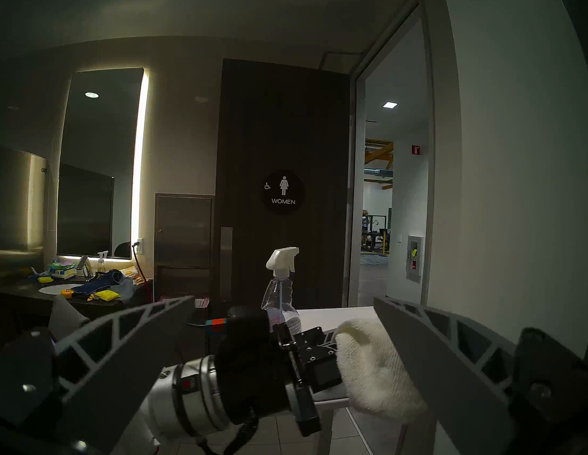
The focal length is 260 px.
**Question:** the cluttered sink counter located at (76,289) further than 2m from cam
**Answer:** nope

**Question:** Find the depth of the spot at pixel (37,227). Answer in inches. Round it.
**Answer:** Approximately 66in.

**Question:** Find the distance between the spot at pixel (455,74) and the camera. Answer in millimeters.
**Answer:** Roughly 826mm.

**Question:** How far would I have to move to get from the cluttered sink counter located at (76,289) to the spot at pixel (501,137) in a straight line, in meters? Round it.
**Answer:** approx 1.90m

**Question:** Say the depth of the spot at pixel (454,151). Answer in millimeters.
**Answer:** Around 854mm.

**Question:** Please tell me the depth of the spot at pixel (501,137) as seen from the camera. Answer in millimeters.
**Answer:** The spot at pixel (501,137) sits about 391mm away.

